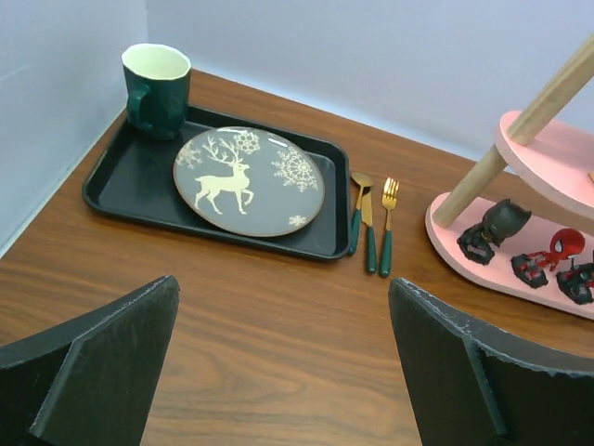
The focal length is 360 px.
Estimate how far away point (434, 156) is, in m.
0.719
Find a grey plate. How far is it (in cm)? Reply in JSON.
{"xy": [242, 177], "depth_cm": 52.6}
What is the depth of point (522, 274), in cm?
52.7
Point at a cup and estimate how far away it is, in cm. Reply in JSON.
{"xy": [155, 69], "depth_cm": 46.5}
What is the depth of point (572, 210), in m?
0.391
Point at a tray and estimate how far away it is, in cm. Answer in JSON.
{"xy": [128, 186], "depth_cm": 47.1}
